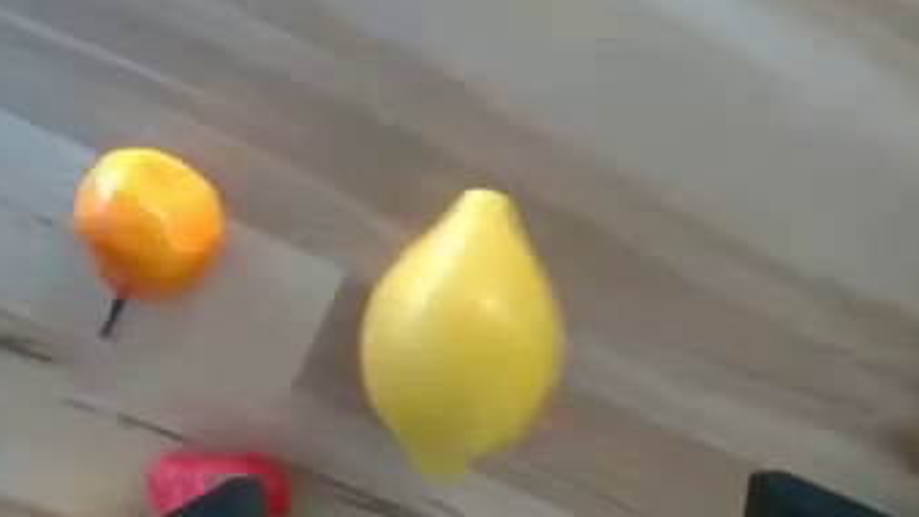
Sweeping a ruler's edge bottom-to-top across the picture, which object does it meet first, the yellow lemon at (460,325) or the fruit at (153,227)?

the yellow lemon

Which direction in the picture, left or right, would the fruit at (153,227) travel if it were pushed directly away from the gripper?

left

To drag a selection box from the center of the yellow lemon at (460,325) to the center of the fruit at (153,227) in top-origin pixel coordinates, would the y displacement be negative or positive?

negative

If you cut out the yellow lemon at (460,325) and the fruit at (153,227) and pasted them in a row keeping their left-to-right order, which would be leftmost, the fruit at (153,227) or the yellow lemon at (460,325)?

the fruit

